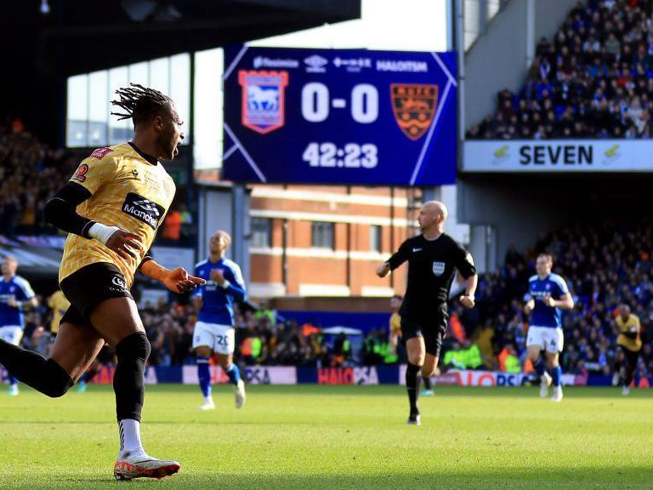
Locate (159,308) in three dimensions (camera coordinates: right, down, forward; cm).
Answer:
(-477, 181, 4209)

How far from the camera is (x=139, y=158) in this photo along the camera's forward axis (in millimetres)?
8977

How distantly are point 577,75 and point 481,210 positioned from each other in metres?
5.14

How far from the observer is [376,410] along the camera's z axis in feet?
66.6

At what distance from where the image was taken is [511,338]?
40.7 meters

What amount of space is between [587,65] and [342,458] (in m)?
37.0

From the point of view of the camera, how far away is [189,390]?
96.5ft

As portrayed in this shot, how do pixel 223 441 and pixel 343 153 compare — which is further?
pixel 343 153

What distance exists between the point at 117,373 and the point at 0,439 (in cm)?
467

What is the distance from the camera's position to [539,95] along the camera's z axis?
46.0 m

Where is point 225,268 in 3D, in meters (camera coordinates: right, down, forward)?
(-1.32, 0.31, 19.37)

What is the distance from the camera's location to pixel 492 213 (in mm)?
47064

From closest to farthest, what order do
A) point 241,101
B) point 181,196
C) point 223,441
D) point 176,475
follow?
point 176,475 < point 223,441 < point 241,101 < point 181,196

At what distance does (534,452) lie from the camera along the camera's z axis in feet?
39.1

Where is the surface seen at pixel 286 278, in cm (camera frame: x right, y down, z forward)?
(-208, 173, 7597)

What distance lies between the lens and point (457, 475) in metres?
9.69

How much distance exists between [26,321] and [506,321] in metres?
13.3

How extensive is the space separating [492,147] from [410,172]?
3.10 metres

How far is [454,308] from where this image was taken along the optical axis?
1736 inches

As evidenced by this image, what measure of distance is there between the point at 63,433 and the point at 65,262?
5465 mm

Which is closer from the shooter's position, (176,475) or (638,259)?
(176,475)

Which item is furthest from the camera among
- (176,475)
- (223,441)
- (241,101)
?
(241,101)

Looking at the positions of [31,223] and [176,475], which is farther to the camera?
[31,223]
